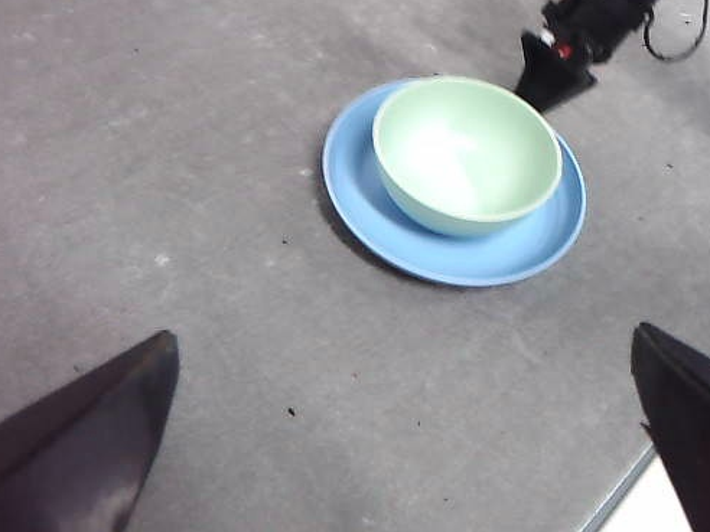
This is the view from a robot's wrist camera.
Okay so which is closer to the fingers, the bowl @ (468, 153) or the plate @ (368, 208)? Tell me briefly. The plate is nearer.
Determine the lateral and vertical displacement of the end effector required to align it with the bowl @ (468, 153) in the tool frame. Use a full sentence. It's 4.8 cm right and 8.9 cm down in the gripper's frame.
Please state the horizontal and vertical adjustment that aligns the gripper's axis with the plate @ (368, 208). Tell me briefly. The gripper should go 3.0 cm left and 11.2 cm down.
